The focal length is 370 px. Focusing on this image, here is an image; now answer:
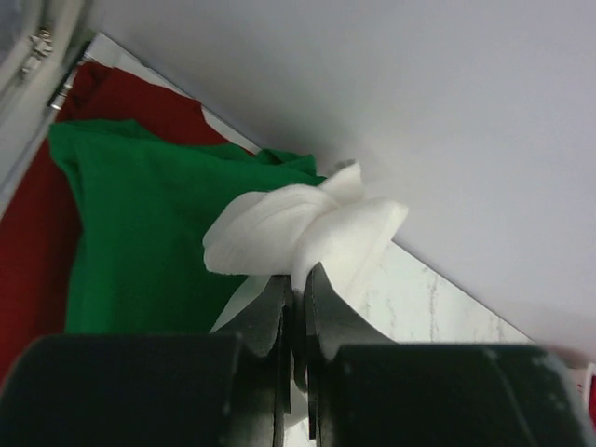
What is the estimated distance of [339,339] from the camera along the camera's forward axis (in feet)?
0.243

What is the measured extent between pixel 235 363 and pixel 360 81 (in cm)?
22.1

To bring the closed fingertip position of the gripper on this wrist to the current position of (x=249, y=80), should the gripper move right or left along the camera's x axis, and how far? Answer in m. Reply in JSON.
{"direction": "left", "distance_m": 0.037}

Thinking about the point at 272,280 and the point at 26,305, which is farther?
the point at 26,305

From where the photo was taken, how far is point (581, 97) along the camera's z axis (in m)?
0.192

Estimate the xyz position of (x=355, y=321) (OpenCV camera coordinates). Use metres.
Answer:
(0.012, 0.023, 0.086)

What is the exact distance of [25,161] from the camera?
222 mm

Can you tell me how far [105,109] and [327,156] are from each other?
0.178 meters

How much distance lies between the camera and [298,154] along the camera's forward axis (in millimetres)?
345

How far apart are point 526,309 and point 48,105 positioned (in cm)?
66.3

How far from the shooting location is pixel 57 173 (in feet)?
0.711

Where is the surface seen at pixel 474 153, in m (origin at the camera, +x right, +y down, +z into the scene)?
(0.123, -0.052, 0.261)

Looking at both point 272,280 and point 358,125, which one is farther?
point 358,125

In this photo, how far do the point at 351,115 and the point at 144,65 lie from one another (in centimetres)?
16.0

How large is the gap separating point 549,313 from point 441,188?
0.388m

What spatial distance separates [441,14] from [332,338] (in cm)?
17.0

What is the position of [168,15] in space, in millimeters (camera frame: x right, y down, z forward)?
(-85, -132, 227)

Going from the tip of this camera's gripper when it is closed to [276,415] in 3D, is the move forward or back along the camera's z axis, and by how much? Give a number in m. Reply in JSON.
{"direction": "back", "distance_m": 0.079}

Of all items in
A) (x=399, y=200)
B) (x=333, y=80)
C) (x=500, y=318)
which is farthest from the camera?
(x=500, y=318)

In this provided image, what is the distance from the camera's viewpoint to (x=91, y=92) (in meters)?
0.244

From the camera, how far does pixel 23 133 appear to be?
0.731 feet

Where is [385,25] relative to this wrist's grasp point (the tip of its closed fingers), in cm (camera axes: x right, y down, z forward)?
(4.4, -12.1, 3.7)

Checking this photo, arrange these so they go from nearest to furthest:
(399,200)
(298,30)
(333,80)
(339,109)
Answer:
(298,30) < (333,80) < (339,109) < (399,200)

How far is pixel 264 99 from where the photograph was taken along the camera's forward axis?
27.8 cm

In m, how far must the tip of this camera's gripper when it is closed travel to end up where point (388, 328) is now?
0.355

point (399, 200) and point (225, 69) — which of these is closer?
point (225, 69)

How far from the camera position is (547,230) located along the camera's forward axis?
12.82 inches
